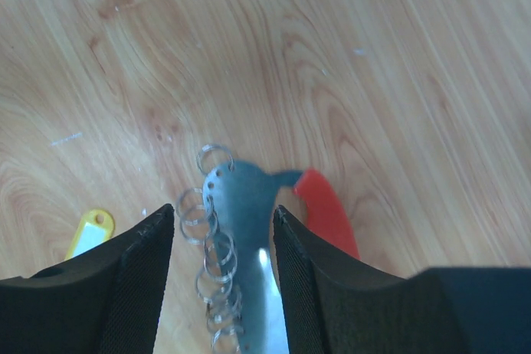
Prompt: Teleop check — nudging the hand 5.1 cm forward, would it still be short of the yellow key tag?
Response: no

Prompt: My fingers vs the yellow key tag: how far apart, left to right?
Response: Should be 8.6 cm left.

